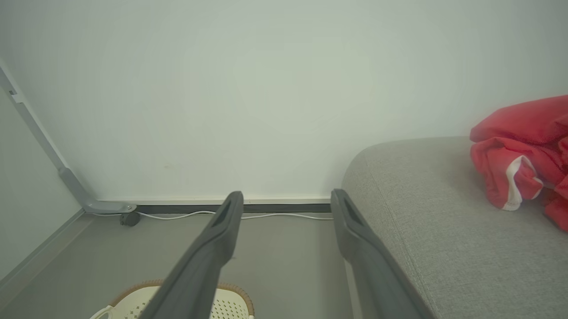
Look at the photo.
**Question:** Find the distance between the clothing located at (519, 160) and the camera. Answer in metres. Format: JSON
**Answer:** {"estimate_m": 0.227}

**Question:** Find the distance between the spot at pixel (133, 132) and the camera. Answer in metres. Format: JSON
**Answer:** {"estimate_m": 0.714}

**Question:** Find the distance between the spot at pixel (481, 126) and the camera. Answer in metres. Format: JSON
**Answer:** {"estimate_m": 0.302}

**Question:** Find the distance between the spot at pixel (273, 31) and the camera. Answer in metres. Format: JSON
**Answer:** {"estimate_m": 0.530}

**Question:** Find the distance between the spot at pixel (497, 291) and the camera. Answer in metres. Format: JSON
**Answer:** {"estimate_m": 0.188}

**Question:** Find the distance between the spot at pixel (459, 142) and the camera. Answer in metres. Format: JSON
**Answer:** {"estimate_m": 0.424}

